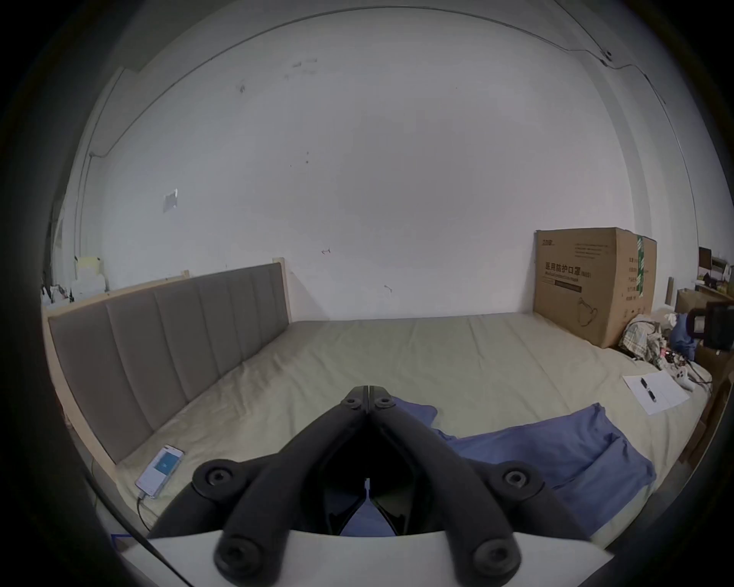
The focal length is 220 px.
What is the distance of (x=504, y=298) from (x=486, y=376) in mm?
739

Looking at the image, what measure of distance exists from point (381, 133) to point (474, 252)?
83.9 cm

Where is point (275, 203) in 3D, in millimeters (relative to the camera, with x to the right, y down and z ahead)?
(-540, -537, 1134)

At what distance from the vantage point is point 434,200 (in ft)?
3.42

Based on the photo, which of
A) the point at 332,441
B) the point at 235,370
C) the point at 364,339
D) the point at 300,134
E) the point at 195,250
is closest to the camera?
the point at 332,441

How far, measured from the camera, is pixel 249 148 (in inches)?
42.24

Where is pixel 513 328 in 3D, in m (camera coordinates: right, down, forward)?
(0.688, 0.160, 0.869)

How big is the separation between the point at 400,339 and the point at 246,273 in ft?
2.31

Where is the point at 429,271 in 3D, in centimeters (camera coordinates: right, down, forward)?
(33.3, -12.4, 112.3)

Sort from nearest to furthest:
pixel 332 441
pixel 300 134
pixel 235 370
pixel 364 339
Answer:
1. pixel 332 441
2. pixel 235 370
3. pixel 364 339
4. pixel 300 134

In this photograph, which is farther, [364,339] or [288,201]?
[288,201]

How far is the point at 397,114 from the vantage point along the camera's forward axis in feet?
3.10

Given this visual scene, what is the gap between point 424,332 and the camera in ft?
3.09

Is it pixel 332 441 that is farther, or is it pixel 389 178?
pixel 389 178

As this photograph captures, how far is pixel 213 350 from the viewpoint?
0.59m

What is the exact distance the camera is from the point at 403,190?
3.442 feet

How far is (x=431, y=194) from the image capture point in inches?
40.78

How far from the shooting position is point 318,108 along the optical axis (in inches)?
38.48

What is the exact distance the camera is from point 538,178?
91.3cm

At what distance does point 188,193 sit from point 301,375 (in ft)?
5.45

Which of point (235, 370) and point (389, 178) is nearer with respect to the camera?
point (235, 370)

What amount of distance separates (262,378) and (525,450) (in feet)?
2.40

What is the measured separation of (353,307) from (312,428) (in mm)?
1143
